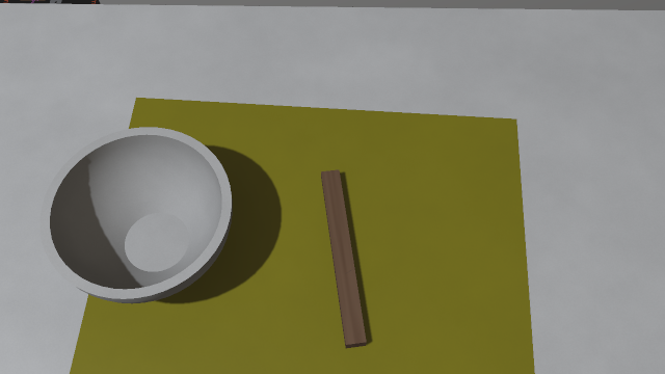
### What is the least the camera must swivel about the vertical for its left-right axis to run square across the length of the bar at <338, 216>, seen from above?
8°

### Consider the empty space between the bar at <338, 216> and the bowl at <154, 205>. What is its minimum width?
0.058 m

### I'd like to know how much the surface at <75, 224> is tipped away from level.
63°

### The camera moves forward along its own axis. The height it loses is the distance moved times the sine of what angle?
63°

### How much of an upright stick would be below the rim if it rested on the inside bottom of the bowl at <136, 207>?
0.045 m

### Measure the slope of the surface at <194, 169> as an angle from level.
67°

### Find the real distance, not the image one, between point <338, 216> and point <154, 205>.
0.106 m

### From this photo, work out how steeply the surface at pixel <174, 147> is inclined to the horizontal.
81°

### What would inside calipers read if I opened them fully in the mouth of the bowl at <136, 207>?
0.087 m

